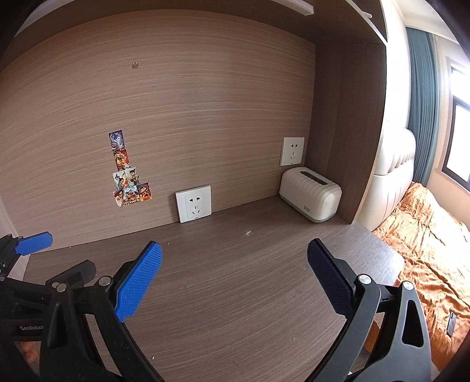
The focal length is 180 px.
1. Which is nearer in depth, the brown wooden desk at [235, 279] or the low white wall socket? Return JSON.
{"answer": "brown wooden desk"}
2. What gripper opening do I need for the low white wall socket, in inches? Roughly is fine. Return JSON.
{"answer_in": 3}
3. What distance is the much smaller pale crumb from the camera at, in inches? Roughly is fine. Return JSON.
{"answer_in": 8}
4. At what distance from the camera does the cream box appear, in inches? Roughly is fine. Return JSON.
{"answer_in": 17}
